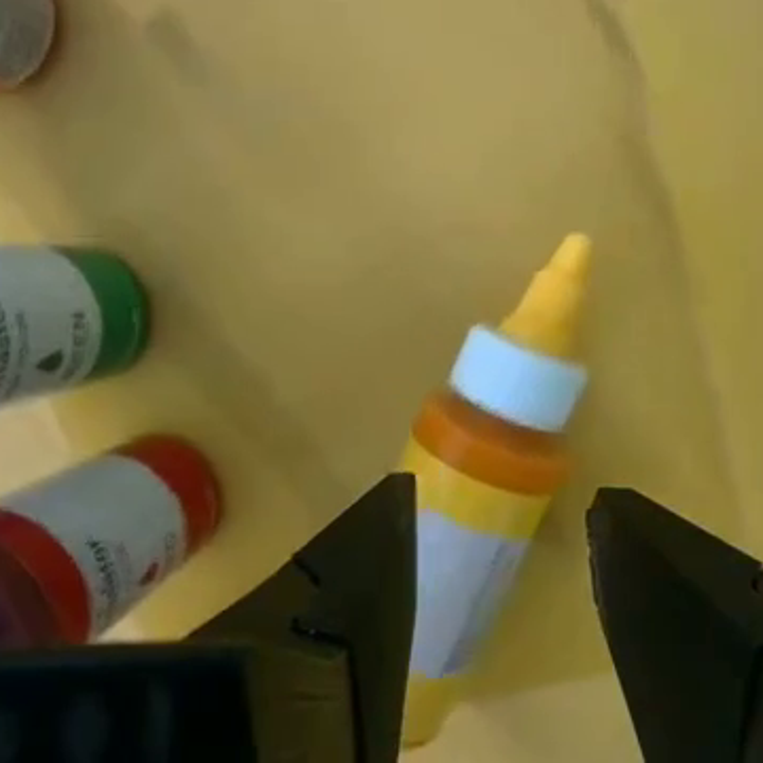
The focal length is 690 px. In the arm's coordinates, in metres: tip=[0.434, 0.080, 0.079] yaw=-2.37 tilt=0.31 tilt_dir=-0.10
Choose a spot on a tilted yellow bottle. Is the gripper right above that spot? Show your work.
Tilted yellow bottle: pixel (486, 477)
Spot straight below the gripper: (531, 461)
Offset right in the picture: about -0.008 m
Offset up in the picture: about -0.003 m
Picture right, in the arm's axes = (cos(yaw), sin(yaw)) = (cos(-2.37), sin(-2.37)) = (-0.717, -0.697)
Picture up, in the arm's axes = (-sin(yaw), cos(yaw)) = (0.697, -0.717)
Move = offset right * picture right + offset up * picture up = -0.008 * (-0.717, -0.697) + (-0.003) * (0.697, -0.717) = (0.004, 0.008) m
New position = tip + move = (0.434, 0.080) + (0.004, 0.008) = (0.438, 0.088) m
Distance to move = sqrt(0.004^2 + 0.008^2) = 0.009 m
Lined up (within 0.02 m)? 0.009 < 0.02, so yes
